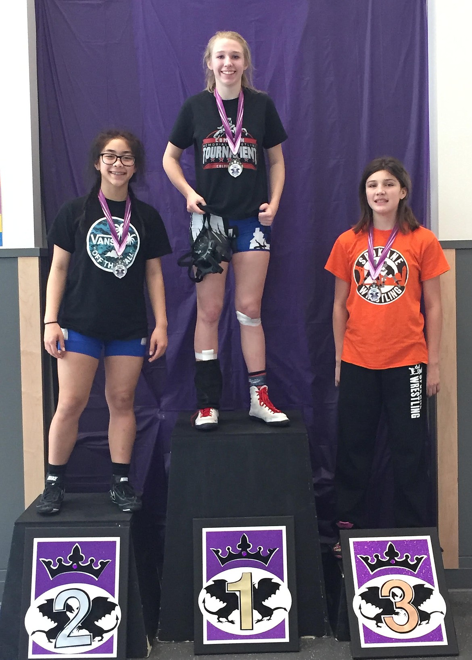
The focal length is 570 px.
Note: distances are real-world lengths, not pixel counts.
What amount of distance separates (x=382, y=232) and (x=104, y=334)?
112 centimetres

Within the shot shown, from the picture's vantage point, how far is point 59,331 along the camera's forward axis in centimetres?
203

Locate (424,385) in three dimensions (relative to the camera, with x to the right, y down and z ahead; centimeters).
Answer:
(72, 21, 218)

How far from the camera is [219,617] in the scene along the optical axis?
1886 mm

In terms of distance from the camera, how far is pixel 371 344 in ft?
7.07

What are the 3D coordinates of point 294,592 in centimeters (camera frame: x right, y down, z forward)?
(19, 87, 190)

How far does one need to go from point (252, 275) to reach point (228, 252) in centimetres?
14

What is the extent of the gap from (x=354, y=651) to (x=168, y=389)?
1.26 m

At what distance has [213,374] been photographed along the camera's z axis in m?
2.27

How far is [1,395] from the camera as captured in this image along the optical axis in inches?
93.4

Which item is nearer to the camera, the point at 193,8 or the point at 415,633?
the point at 415,633

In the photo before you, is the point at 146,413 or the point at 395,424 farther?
the point at 146,413

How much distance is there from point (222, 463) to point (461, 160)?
1558 millimetres

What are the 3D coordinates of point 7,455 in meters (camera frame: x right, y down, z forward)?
(-0.94, 0.52, 2.37)

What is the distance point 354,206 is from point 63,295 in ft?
4.24

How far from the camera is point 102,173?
208cm

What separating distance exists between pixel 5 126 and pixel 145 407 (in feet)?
4.35

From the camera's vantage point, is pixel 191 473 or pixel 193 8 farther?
pixel 193 8

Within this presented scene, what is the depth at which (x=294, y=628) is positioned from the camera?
74.0 inches

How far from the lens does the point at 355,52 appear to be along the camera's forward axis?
2461 millimetres

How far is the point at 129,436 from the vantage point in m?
2.16
